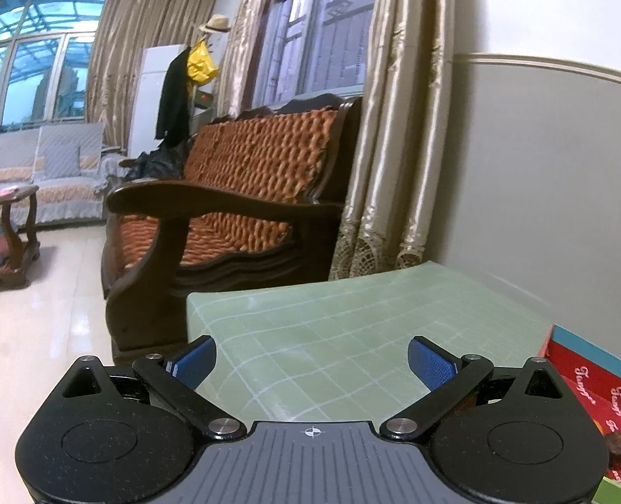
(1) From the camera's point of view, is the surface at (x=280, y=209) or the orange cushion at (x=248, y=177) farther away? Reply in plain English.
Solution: The orange cushion at (x=248, y=177) is further away.
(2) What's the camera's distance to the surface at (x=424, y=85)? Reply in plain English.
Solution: 22.9 in, roughly.
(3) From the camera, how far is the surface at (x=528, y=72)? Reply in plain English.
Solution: Around 17.4 in.
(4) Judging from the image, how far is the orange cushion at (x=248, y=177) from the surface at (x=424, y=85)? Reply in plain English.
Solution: Best guess: 27.4 in.
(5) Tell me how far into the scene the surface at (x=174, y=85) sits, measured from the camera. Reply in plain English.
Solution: It's roughly 68.8 in from the lens.
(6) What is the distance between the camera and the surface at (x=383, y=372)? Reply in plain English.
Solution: I'd estimate 9.8 in.
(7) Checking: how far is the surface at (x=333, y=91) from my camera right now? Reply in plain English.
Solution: That's 44.0 in.
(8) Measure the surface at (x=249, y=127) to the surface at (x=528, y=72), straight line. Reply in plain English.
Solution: My estimate is 42.0 in.
